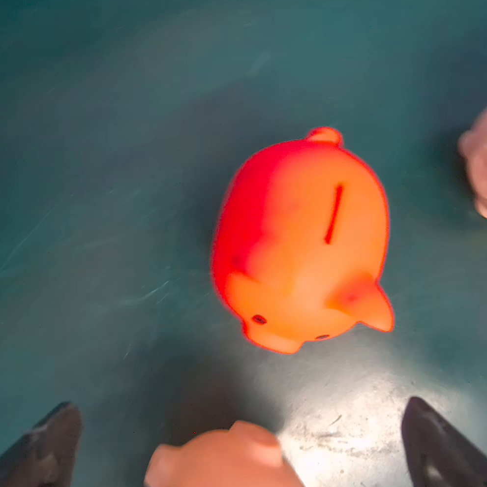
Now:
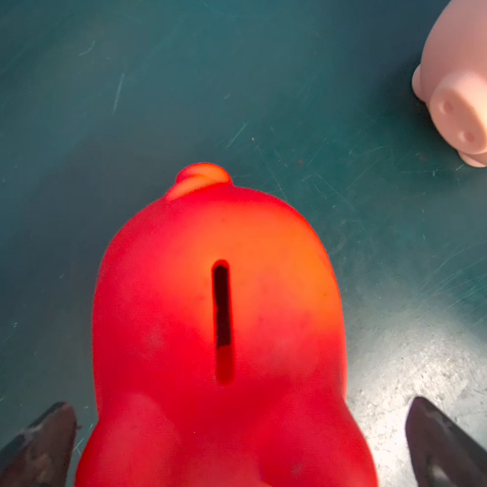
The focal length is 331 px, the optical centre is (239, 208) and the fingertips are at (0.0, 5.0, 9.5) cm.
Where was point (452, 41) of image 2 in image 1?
out of view
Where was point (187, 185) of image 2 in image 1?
[322, 136]
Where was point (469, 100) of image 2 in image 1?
out of view
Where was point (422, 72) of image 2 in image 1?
[470, 135]
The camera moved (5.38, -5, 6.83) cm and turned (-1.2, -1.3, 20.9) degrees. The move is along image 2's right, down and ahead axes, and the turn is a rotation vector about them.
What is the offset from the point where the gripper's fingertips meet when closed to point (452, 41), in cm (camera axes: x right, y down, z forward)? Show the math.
Match in image 1: out of view, so can't triangulate
Depth ≈ 15.5 cm
Right of the camera ≈ 10.0 cm
Down from the camera ≈ -7.4 cm
Offset = (right, down, depth) - fingertips = (10.0, -7.4, 15.5) - (0.0, 5.0, 9.5) = (10.0, -12.4, 6.0) cm
Between the fingers? no
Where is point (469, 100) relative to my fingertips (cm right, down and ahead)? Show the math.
Match in image 1: out of view, so can't triangulate
Depth ≈ 14.9 cm
Right of the camera ≈ 10.4 cm
Down from the camera ≈ -4.6 cm
Offset = (right, down, depth) - fingertips = (10.4, -4.6, 14.9) - (0.0, 5.0, 9.5) = (10.4, -9.6, 5.4) cm
Between the fingers? no
